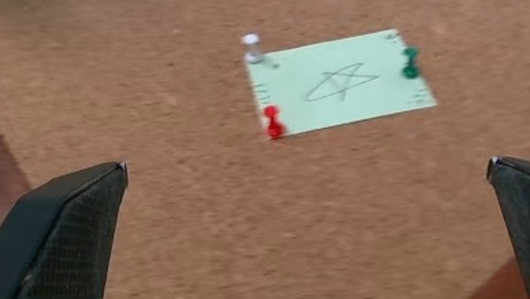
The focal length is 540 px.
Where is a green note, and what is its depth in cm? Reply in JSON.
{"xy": [337, 81], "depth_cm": 24.8}
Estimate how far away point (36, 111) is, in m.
0.247
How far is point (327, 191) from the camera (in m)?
0.212
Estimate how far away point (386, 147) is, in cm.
22.4
